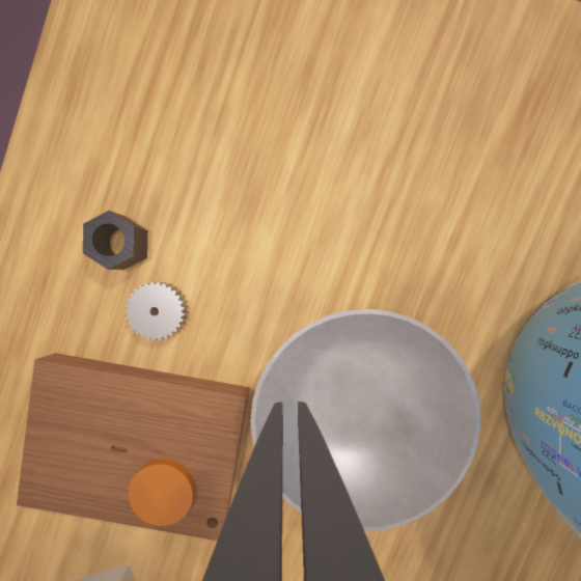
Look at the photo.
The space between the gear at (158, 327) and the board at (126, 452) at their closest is 1.1 in.
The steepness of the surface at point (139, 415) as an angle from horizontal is 0°.
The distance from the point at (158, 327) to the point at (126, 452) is 4.0 in.
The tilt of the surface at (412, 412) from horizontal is 39°.
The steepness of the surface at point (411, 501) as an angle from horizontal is 69°.
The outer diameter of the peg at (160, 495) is 2.0 in.
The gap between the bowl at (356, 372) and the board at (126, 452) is 0.8 in.
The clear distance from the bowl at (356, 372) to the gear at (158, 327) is 3.2 in.
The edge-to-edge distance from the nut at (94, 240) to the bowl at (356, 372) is 5.1 in.
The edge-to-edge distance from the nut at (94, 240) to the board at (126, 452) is 3.1 in.
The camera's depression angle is 87°.
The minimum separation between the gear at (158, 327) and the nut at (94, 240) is 0.8 in.
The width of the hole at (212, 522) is 0.4 in.
